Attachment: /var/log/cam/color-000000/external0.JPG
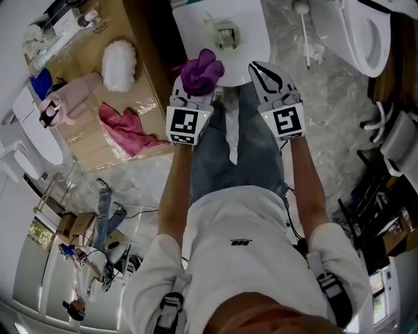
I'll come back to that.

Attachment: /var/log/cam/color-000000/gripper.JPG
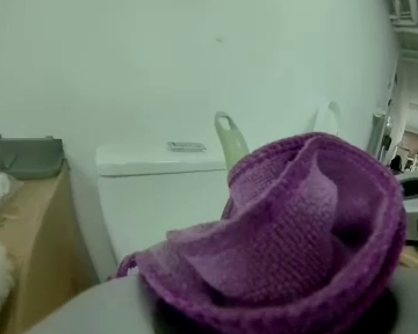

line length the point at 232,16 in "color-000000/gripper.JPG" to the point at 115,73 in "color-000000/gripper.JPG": 0.429 m
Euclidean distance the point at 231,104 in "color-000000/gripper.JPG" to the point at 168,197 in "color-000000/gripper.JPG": 0.420 m
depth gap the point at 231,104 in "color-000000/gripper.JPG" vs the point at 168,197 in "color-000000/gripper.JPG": 0.240 m
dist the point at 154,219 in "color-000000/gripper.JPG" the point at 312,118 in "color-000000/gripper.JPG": 0.966 m
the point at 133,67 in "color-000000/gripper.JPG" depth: 0.464 m
